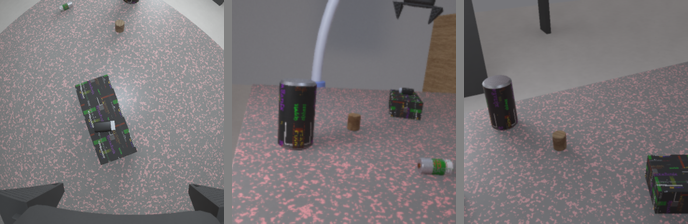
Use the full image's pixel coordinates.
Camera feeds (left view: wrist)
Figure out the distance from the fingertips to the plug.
24.0 centimetres
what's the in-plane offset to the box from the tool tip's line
left by 6.5 centimetres, then up by 5.9 centimetres
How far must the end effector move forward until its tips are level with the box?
26.0 centimetres
